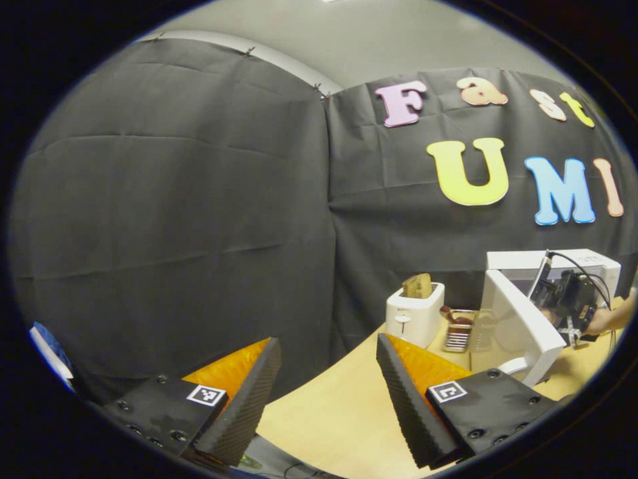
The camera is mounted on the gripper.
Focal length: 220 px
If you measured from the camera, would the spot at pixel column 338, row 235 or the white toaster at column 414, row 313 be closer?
The white toaster at column 414, row 313
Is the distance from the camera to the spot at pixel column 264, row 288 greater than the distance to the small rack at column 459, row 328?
Yes
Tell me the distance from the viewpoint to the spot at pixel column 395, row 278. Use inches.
Approximately 35.3 inches
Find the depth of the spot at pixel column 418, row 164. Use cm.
Approximately 82.4 centimeters
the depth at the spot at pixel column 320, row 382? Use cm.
Approximately 41.2 centimeters
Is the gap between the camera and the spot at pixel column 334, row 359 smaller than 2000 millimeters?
Yes
